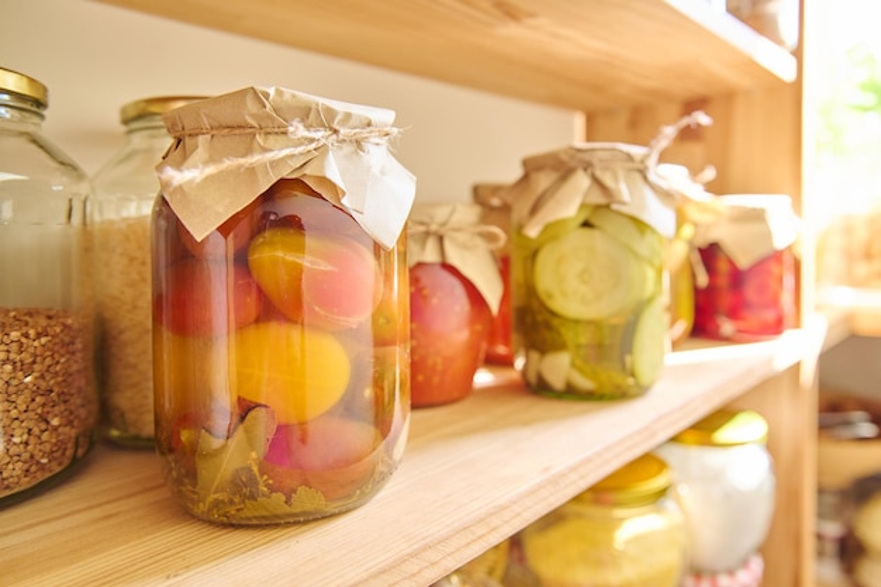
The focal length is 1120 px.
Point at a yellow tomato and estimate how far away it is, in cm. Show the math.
Position in the image: (290, 369)
Edge pixels: (231, 349), (345, 387)
Span in the image = sqrt((345 - 231)^2 + (387 - 349)^2) = 120 px
Real span ≈ 5.0 cm
Distance from the camera = focal length * real span / span in the image = 1120 * 5.0 / 120 = 46.7 cm
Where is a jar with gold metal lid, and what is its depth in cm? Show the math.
Position in the image: (130, 270)
Edge pixels: (118, 442), (135, 102)
Span in the image = sqrt((135 - 118)^2 + (442 - 102)^2) = 340 px
Real span ≈ 17.3 cm
Distance from the camera = focal length * real span / span in the image = 1120 * 17.3 / 340 = 57.0 cm
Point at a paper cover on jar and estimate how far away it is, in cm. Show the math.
Position in the image: (280, 149)
Edge pixels: (168, 152), (413, 178)
Span in the image = sqrt((413 - 168)^2 + (178 - 152)^2) = 246 px
Real span ≈ 10.0 cm
Distance from the camera = focal length * real span / span in the image = 1120 * 10.0 / 246 = 45.5 cm
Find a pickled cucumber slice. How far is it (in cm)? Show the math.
Position in the image: (588, 275)
Edge pixels: (534, 270), (648, 280)
Span in the image = sqrt((648 - 534)^2 + (280 - 270)^2) = 114 px
Real span ≈ 6.9 cm
Distance from the camera = focal length * real span / span in the image = 1120 * 6.9 / 114 = 67.8 cm
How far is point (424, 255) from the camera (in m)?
0.648
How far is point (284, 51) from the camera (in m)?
0.745
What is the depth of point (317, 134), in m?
0.456
